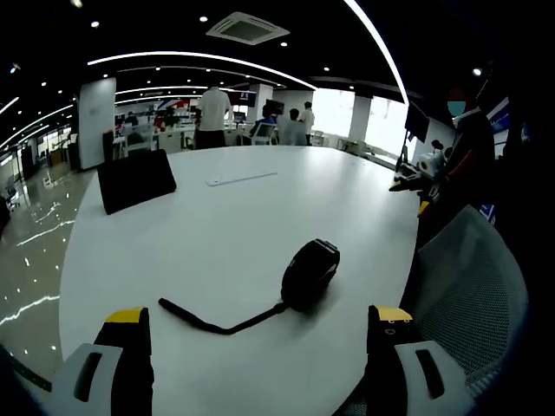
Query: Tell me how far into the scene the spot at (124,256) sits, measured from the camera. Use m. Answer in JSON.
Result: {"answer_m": 0.260}
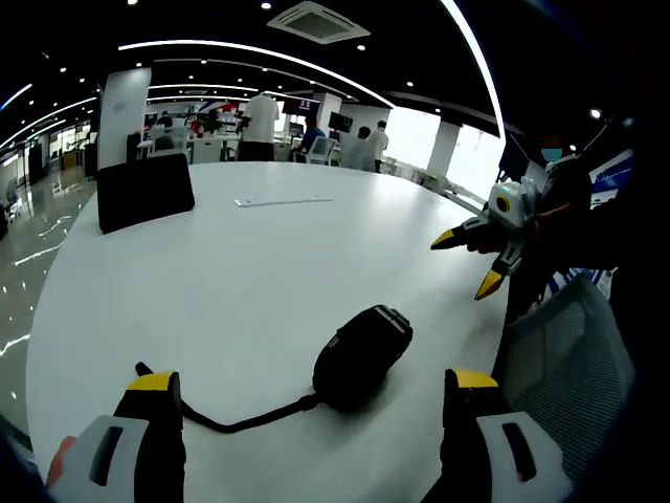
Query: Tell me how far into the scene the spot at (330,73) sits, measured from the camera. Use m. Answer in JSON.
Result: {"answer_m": 3.645}
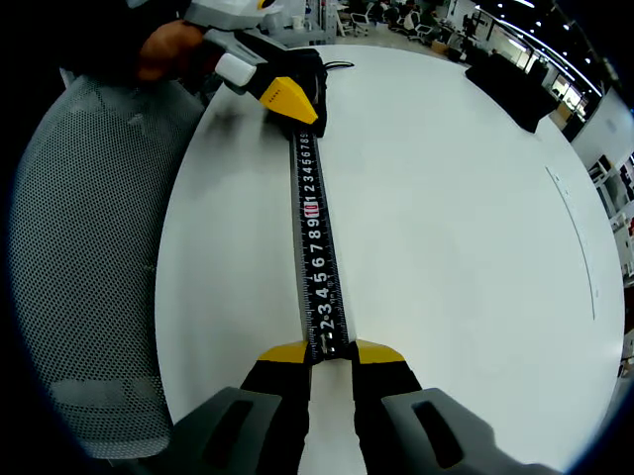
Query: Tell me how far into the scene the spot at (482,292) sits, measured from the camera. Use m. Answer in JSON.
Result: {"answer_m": 0.134}
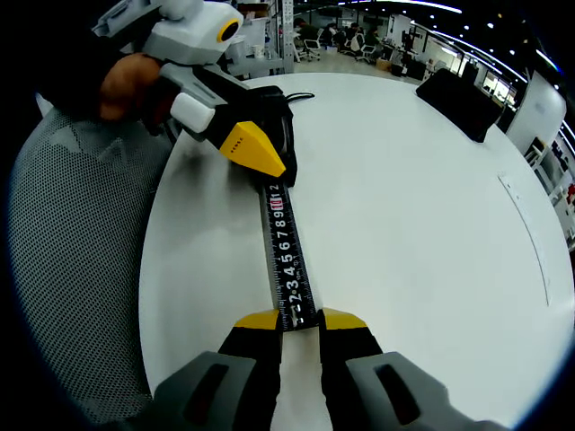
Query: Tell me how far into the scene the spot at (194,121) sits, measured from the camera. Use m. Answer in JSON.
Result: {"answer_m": 0.108}
